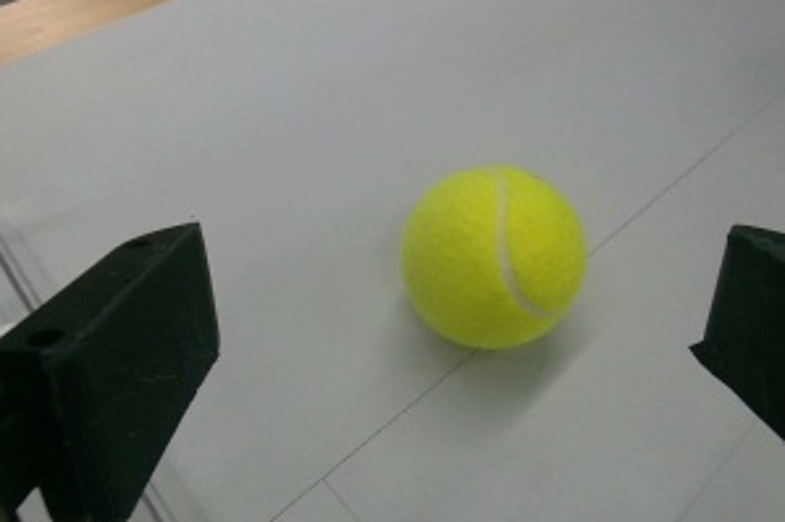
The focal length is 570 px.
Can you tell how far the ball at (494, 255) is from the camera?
approx. 7.1 in
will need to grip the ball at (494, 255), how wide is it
approx. 2.5 in
